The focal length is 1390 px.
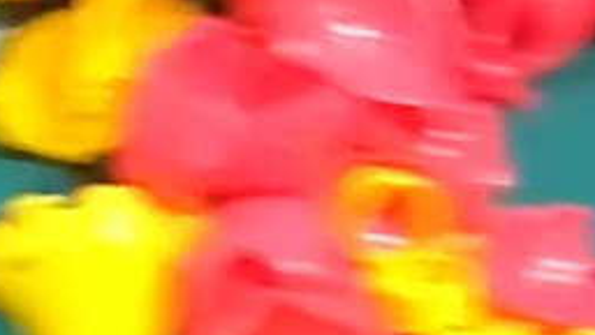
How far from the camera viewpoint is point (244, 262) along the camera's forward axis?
1.064 ft

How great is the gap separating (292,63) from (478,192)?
72mm

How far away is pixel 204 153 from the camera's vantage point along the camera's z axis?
338 millimetres

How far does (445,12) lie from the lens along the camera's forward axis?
0.35m

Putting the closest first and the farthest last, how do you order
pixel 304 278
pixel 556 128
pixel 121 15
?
pixel 304 278 → pixel 121 15 → pixel 556 128

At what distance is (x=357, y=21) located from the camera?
35.3 cm

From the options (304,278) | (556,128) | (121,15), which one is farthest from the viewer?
(556,128)

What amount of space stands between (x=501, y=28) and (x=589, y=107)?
7.1 cm

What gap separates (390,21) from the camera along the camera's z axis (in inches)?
13.91

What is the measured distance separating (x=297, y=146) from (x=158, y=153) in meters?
0.03

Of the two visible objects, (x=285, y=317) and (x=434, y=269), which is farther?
(x=434, y=269)

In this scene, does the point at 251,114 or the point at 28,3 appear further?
the point at 28,3

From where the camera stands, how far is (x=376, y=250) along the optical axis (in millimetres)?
366

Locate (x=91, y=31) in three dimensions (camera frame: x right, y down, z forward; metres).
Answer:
(-0.053, -0.035, 0.357)

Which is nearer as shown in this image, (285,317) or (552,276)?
(285,317)

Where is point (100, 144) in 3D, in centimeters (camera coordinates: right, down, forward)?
(-5.1, -0.6, 35.8)

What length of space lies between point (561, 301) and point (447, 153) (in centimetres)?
4.9

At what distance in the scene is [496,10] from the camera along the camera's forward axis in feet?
1.21

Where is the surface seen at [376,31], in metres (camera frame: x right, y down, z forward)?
(0.020, -0.034, 0.353)

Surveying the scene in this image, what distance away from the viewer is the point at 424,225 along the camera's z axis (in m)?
0.37

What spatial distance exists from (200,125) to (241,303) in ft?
0.15

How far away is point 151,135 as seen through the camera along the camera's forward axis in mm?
342
